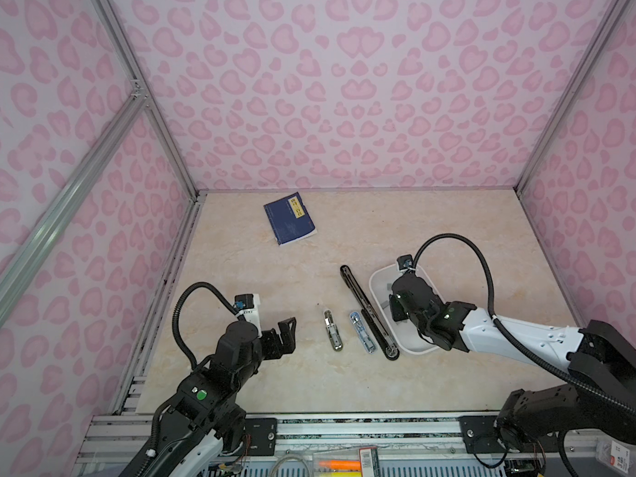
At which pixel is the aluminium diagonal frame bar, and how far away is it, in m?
(49, 226), 0.631 m
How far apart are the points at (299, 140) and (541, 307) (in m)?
0.86
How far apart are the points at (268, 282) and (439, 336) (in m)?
0.55
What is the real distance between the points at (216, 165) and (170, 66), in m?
0.35
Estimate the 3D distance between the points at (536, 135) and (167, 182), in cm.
120.5
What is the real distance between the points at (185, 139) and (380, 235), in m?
0.70
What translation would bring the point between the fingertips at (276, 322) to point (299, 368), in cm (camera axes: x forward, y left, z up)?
3.6, -4.9, -12.6
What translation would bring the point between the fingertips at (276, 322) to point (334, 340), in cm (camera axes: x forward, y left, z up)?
6.8, -13.7, -6.7
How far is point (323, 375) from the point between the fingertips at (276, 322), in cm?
17.8
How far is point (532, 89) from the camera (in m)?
0.98
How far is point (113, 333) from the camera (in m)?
0.85
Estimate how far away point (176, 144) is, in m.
1.11
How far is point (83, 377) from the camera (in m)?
0.76
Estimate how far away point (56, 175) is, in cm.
69.6
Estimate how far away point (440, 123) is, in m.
1.07
